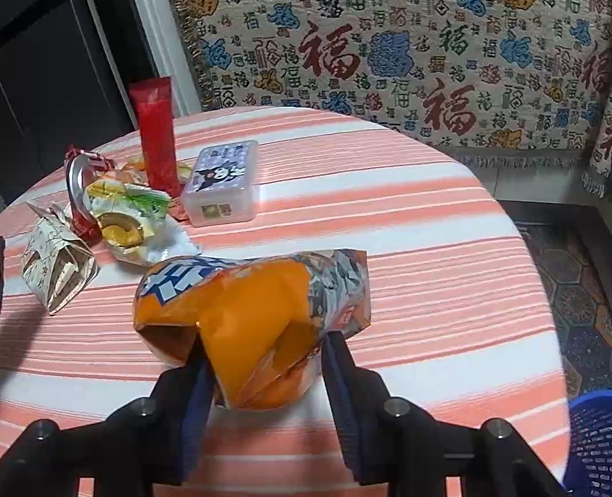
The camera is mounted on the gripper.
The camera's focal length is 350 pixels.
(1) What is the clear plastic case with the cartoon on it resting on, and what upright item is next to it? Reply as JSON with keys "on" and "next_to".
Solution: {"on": "striped tablecloth", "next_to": "red tube"}
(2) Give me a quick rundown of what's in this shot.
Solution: A black two-finger gripper is at a crumpled orange wrapper on a table with a pink-and-white striped cloth, with a red tube, a small plastic case and other crumpled packaging behind it and a fabric with Chinese characters in the background.
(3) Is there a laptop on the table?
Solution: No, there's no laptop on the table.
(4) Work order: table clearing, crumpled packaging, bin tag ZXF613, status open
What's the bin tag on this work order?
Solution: ZXF613
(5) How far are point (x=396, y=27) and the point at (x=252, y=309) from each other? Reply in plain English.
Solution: Around 62.6 cm.
